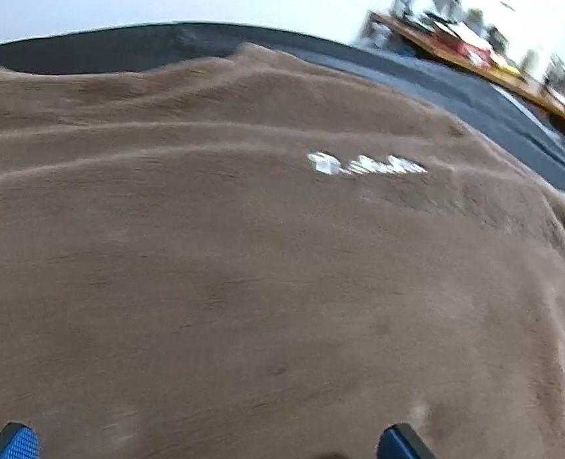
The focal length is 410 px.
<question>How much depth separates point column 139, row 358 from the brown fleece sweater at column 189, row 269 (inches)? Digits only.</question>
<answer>1.3</answer>
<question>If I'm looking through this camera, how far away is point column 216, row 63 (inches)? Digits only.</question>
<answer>11.4</answer>
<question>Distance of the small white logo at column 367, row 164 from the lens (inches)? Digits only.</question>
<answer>10.4</answer>
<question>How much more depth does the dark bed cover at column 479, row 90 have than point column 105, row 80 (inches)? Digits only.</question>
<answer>12.8</answer>
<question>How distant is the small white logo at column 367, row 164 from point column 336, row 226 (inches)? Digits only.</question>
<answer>2.7</answer>
